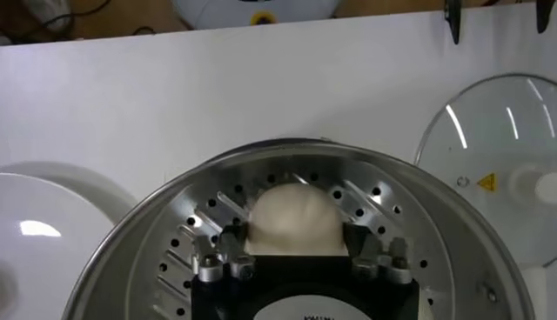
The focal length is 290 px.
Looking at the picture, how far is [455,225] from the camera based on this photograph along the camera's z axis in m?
0.204

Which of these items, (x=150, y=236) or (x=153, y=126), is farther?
(x=153, y=126)

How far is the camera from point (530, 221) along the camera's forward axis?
1.398 ft

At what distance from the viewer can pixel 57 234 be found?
0.361 metres

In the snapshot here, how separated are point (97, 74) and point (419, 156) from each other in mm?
437

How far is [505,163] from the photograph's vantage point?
41.1cm

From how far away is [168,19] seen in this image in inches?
41.65

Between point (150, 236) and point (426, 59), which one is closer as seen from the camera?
point (150, 236)

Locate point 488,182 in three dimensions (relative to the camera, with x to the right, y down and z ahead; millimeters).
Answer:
(290, 26, 401)

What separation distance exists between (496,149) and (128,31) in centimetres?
117.6

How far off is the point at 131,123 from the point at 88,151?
6.5 centimetres

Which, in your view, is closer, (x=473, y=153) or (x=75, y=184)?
(x=75, y=184)

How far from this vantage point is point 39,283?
36.7cm

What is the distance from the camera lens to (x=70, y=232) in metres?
0.361

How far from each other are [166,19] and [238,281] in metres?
1.158

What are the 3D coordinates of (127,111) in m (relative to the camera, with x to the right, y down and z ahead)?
(-0.196, -0.066, 0.366)

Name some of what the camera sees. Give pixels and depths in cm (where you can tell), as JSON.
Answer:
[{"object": "tray", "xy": [187, 222], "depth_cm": 23.4}, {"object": "cream steamed baozi", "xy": [294, 219]}, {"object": "lid", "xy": [496, 148], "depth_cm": 40.8}]

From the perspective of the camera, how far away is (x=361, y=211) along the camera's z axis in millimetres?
241
